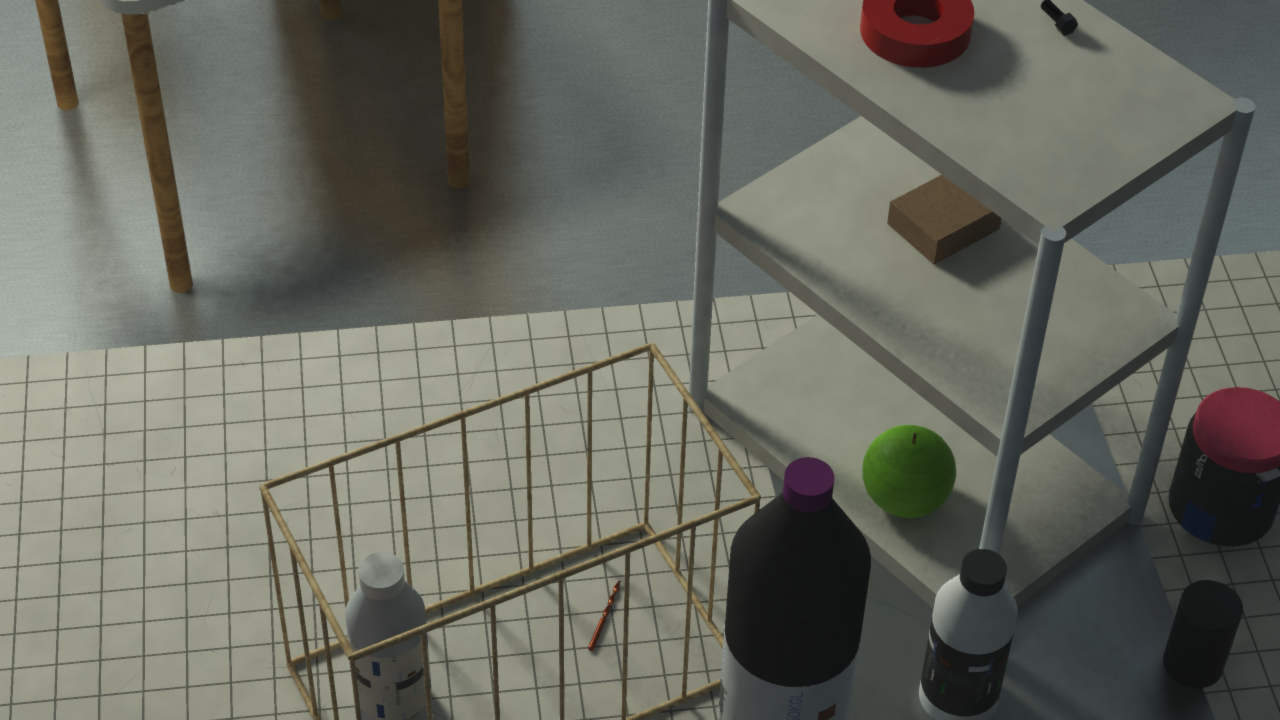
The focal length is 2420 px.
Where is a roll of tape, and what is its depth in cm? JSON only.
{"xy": [917, 38], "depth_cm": 153.7}
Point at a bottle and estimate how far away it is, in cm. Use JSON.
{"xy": [381, 620], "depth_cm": 160.5}
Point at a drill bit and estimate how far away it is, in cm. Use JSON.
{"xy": [603, 618], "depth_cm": 175.5}
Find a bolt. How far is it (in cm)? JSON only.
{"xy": [1060, 18], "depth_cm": 156.5}
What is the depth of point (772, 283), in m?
2.98
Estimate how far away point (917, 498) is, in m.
1.77
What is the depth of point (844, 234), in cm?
172.6
